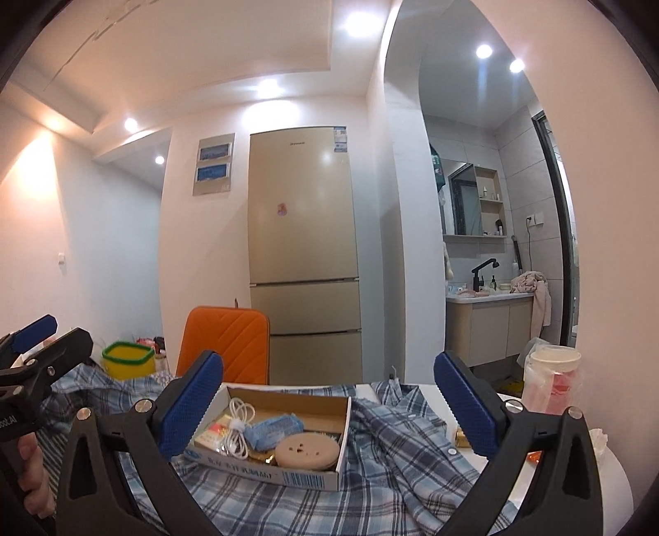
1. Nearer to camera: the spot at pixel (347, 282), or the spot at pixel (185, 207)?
The spot at pixel (347, 282)
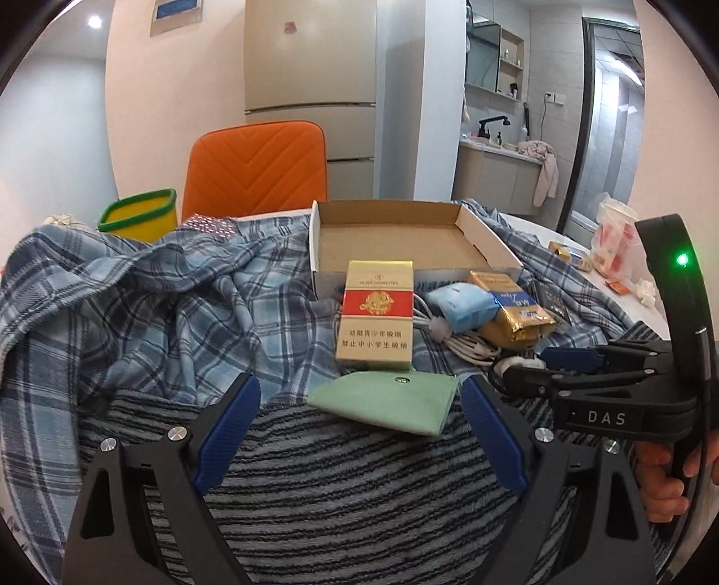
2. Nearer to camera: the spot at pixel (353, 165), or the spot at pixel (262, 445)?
The spot at pixel (262, 445)
